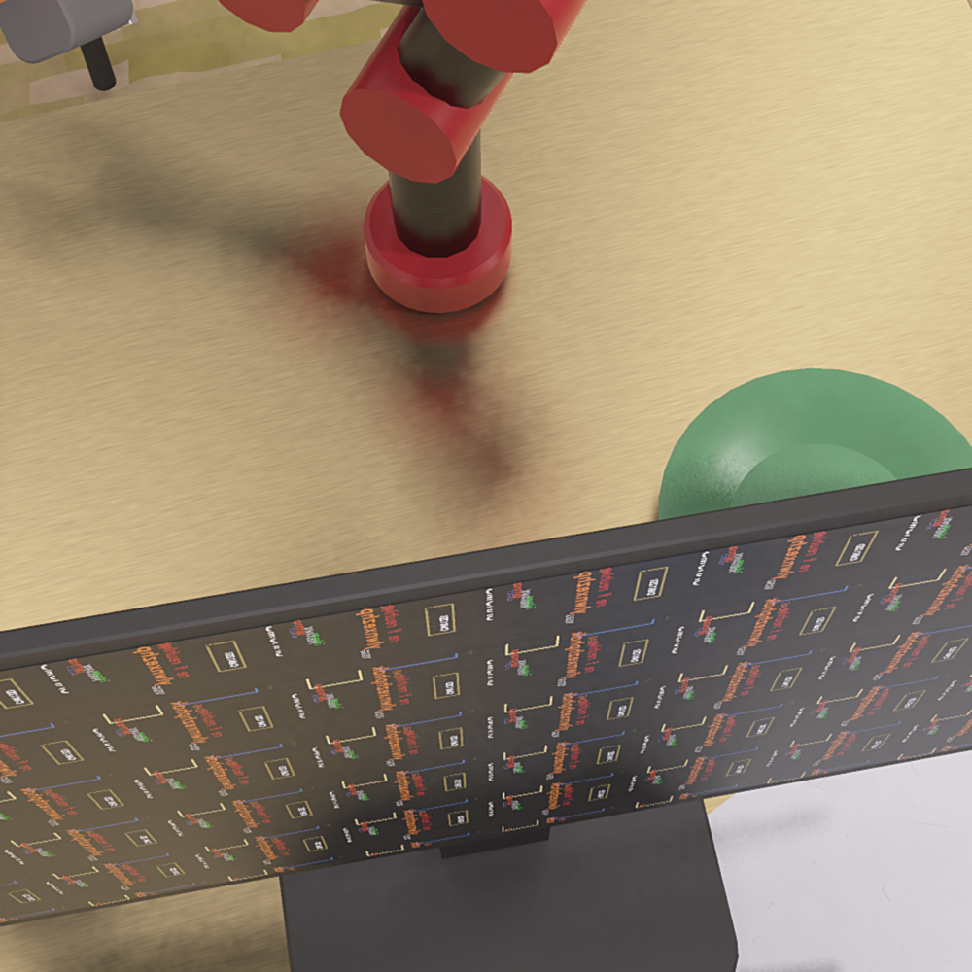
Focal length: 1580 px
1. Could you check which is nearer to the camera, the spot at pixel (957, 97) or the spot at pixel (920, 880)?
The spot at pixel (920, 880)
2. Estimate the distance from the camera to the spot at pixel (421, 841). No need to be exact.
Roughly 71 centimeters
3. what is distance between the spot at pixel (421, 841) and the spot at pixel (957, 97)
No need to be exact.
Roughly 61 centimeters
4. Quick check: how far is the spot at pixel (920, 880) from the spot at pixel (275, 859)? No need to be exact.
Roughly 33 centimeters
5. Estimate the distance from the camera to the spot at pixel (788, 421). No need to be exact.
Roughly 90 centimeters
6. Camera distance of the spot at pixel (477, 893)? No need to be exact.
Roughly 79 centimeters
7. Camera-wise, the spot at pixel (275, 859) or the spot at pixel (379, 9), which is closer?
The spot at pixel (275, 859)
